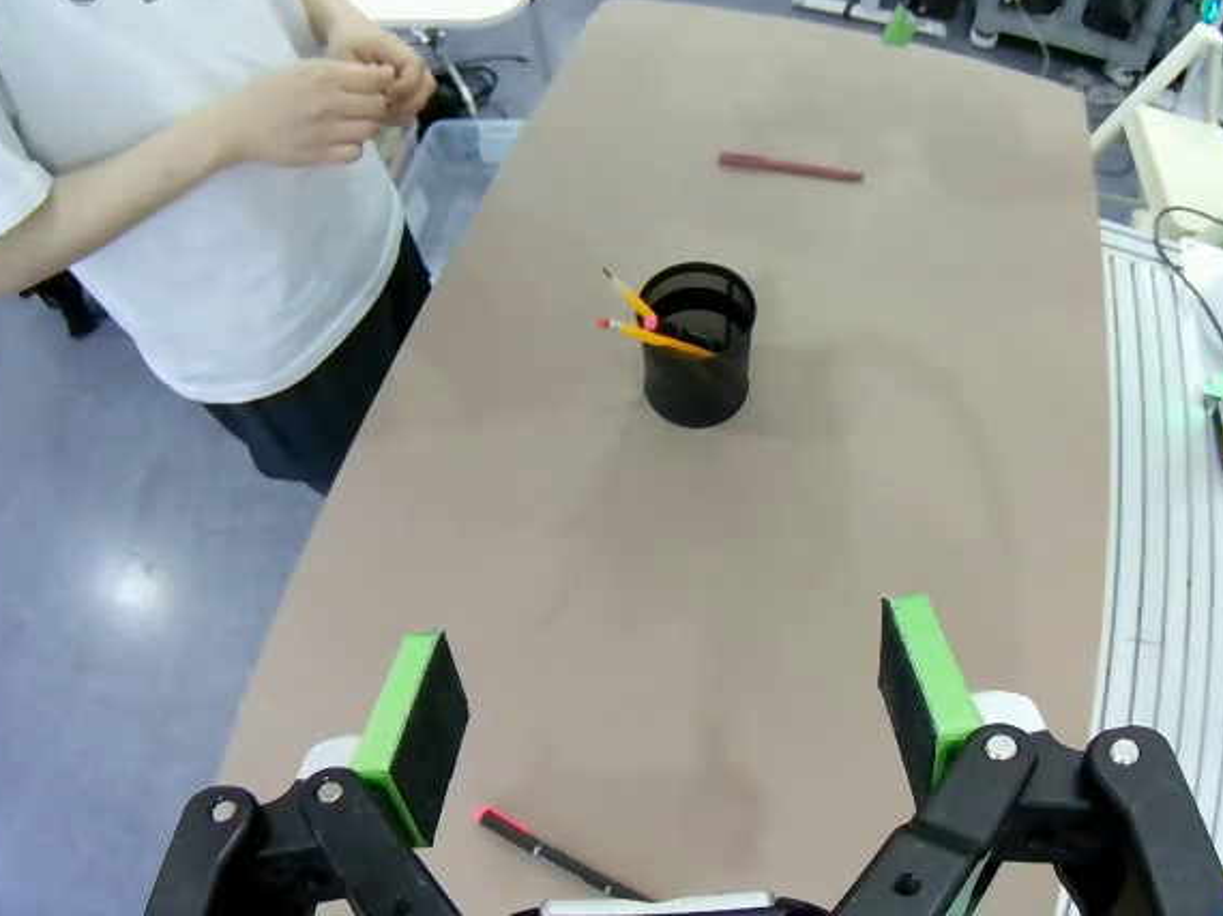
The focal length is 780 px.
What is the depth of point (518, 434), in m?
0.600
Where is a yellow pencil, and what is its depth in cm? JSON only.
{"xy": [634, 299], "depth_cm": 53.0}
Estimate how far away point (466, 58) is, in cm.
232.8
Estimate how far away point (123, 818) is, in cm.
126.1
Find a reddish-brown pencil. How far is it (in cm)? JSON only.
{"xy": [732, 159], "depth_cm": 72.9}
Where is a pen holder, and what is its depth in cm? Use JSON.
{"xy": [704, 303], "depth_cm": 56.9}
